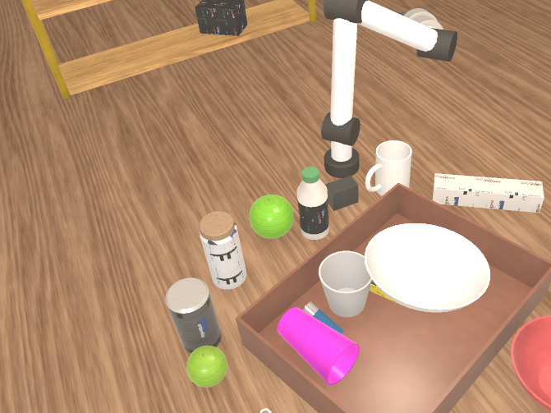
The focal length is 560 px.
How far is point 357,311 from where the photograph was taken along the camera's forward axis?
0.907 metres

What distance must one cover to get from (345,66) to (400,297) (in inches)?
17.13

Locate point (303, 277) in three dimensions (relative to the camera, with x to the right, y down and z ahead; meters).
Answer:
(0.047, 0.119, 0.931)

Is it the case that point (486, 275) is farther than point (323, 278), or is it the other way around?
point (323, 278)

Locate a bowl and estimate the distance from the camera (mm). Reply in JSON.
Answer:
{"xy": [427, 267], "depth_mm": 904}

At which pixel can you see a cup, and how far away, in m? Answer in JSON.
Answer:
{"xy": [345, 278], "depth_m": 0.942}

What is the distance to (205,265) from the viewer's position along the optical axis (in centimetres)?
103.3

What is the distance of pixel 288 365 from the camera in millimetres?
789

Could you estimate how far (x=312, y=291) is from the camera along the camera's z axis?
960mm

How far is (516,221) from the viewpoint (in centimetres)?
103.1

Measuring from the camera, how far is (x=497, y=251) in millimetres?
931

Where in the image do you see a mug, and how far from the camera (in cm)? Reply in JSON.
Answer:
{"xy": [390, 169], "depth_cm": 106.0}

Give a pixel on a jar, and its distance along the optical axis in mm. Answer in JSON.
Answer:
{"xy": [222, 250], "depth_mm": 909}

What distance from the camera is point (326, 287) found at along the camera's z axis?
86.6 cm

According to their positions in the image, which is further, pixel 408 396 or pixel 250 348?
pixel 250 348

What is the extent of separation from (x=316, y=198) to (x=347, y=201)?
13.5cm

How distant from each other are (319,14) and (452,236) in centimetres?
105.3

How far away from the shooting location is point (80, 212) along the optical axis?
1.177 metres

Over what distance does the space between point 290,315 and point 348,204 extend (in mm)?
325

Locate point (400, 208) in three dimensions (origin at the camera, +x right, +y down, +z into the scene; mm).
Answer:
(236, 3, 1058)
